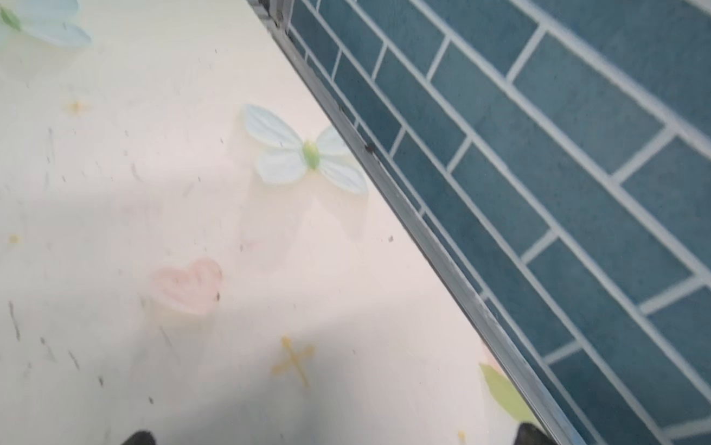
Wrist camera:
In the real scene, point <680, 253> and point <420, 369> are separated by 15 centimetres, point to point.
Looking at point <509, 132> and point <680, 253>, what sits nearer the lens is point <680, 253>.
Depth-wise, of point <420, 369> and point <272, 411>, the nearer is point <272, 411>.
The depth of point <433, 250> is 32 centimetres.
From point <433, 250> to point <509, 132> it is 11 centimetres.
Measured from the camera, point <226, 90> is 30 centimetres away.
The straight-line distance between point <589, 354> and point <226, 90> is 33 centimetres.
